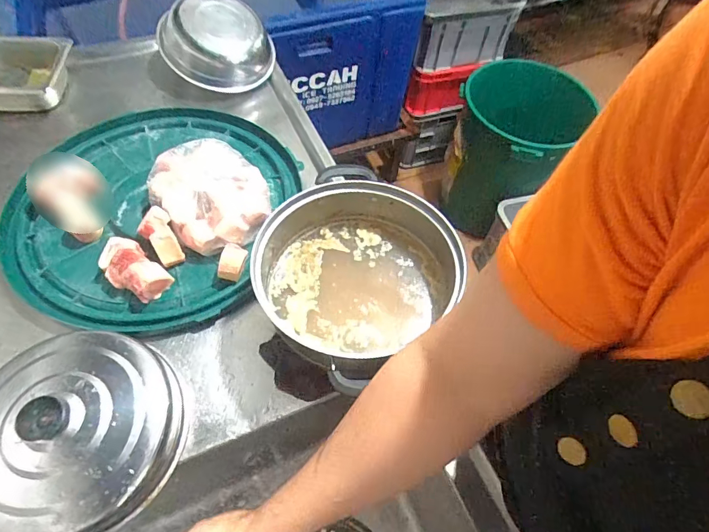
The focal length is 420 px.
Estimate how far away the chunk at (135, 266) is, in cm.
57.3
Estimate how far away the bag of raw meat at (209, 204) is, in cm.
64.0
